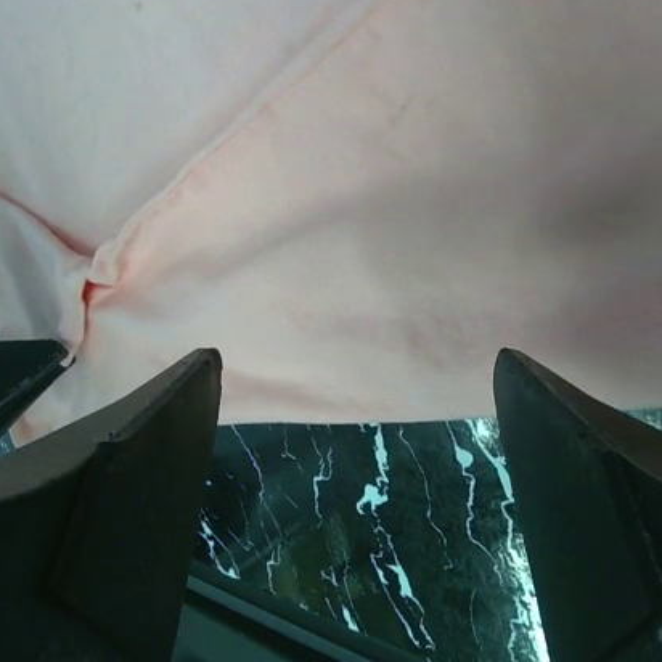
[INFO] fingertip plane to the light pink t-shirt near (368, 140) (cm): 7.8
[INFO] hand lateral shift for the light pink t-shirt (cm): 0.4 to the right
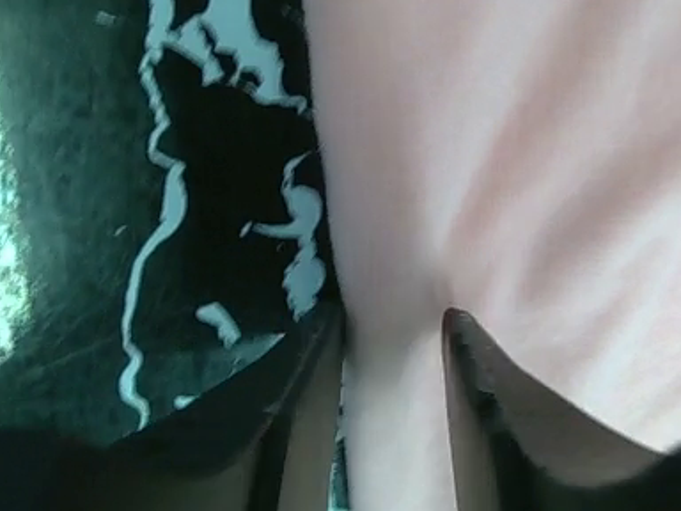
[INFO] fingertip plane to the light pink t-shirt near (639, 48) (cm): 4.2
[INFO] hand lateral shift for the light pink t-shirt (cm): 5.2 to the right
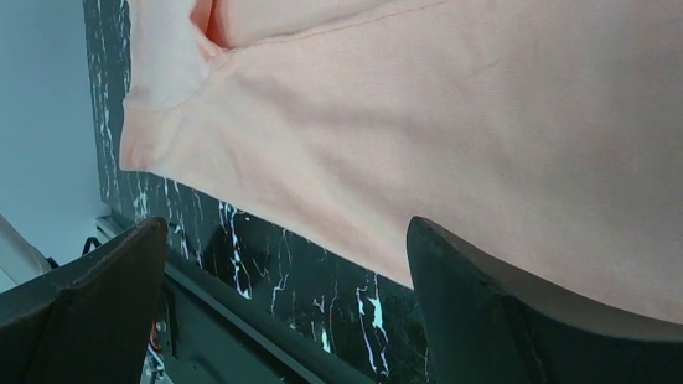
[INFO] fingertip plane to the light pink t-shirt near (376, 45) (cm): 10.2
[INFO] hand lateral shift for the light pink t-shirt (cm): 4.1 to the right
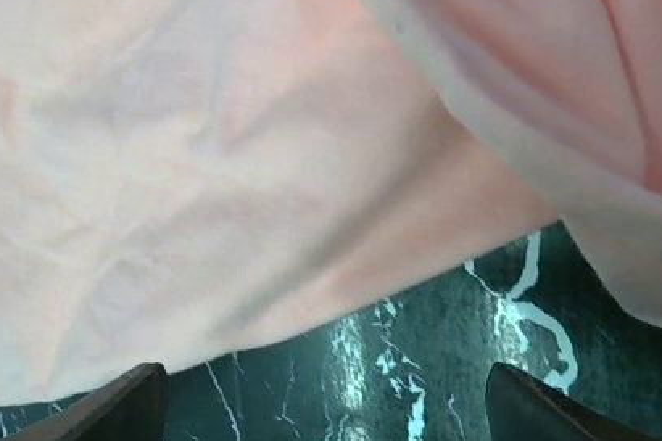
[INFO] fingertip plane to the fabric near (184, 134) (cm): 11.4
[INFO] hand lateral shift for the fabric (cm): 5.2 to the left
